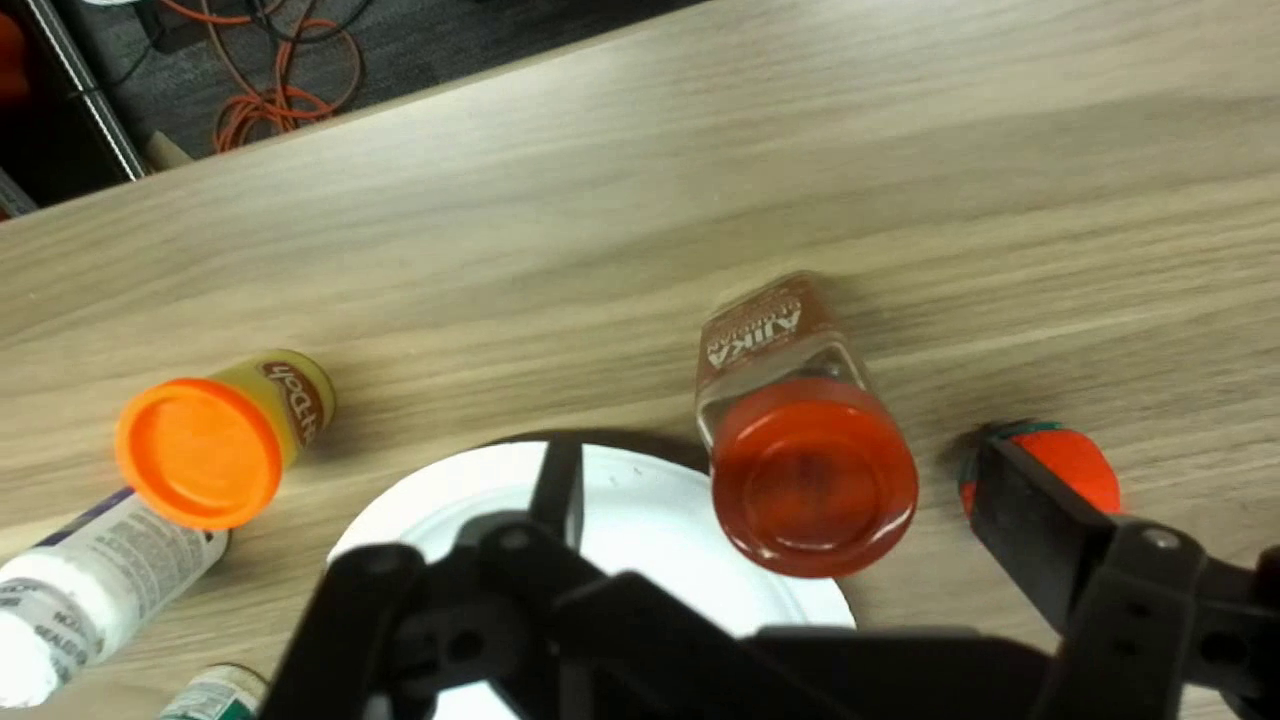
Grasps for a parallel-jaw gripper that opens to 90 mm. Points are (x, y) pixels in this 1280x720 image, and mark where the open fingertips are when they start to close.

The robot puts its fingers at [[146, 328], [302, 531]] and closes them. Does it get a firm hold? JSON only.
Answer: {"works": true}

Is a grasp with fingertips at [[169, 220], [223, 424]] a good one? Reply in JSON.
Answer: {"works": false, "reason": "finger_hits_object"}

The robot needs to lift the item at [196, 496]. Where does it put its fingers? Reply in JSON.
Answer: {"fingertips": [[179, 337], [318, 500]]}

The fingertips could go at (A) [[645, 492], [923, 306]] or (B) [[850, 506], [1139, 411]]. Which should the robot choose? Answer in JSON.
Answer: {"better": "A", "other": "finger_hits_object"}

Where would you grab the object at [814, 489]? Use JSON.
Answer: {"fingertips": [[681, 488], [928, 380]]}

